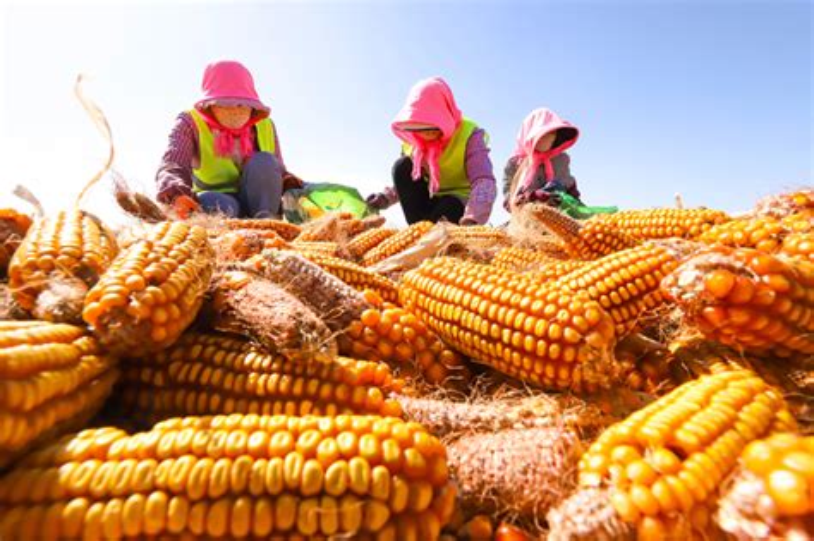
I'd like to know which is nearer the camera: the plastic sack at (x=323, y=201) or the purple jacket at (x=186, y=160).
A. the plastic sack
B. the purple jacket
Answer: B.
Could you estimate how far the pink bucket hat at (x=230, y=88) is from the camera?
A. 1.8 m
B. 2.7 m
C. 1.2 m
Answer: B.
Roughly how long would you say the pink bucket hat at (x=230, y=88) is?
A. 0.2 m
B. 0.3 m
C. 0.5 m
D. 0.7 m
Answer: B.
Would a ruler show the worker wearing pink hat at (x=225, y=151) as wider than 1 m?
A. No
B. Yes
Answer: A.
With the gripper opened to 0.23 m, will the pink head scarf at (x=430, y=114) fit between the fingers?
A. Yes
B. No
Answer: B.
